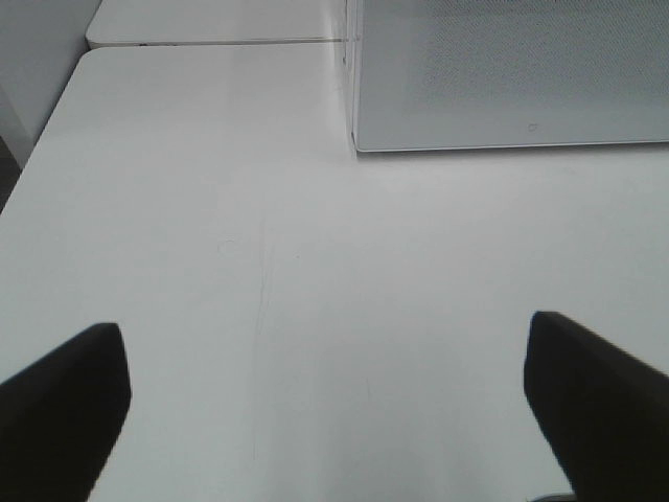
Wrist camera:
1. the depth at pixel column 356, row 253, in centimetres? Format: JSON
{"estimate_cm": 47}
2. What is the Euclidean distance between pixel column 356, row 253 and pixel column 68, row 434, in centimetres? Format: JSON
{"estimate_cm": 38}
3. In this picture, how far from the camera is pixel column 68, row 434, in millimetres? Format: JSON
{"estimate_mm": 95}
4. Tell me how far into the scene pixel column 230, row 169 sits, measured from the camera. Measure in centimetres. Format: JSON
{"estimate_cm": 54}
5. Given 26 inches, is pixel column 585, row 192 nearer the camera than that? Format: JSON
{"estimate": true}
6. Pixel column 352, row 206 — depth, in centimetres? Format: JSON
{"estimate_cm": 51}
